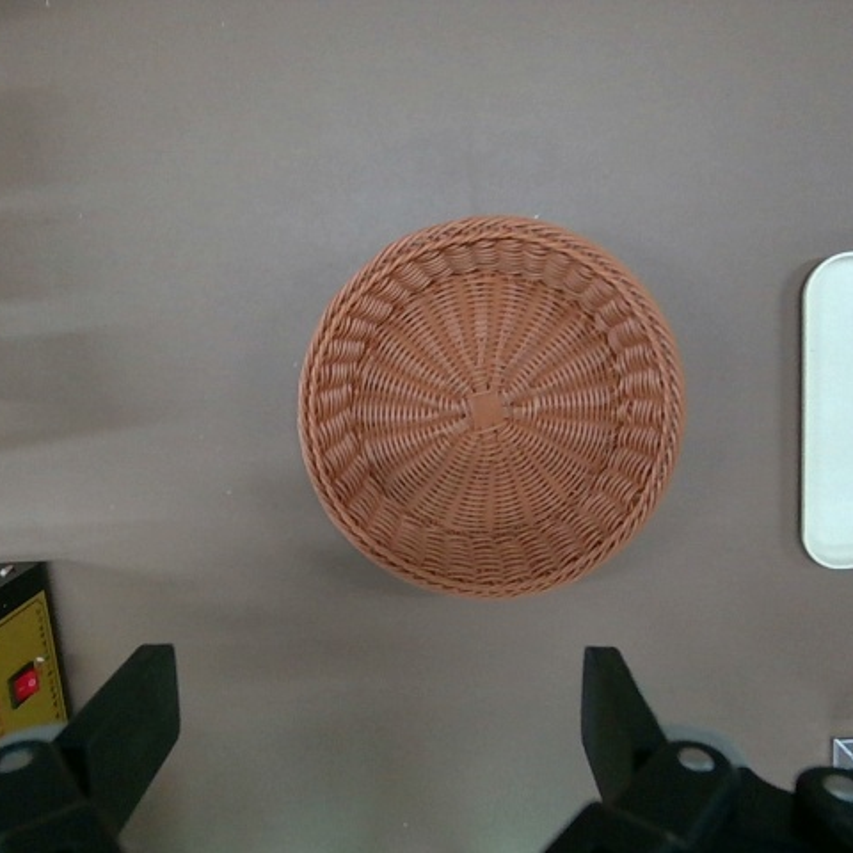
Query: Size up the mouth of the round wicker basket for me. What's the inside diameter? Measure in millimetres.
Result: 274 mm
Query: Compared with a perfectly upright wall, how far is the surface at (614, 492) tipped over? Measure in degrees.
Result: 43°
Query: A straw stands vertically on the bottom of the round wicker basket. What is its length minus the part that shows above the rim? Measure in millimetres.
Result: 46 mm
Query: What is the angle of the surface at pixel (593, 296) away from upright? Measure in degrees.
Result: 35°
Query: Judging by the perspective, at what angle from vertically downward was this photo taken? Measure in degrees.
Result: 9°
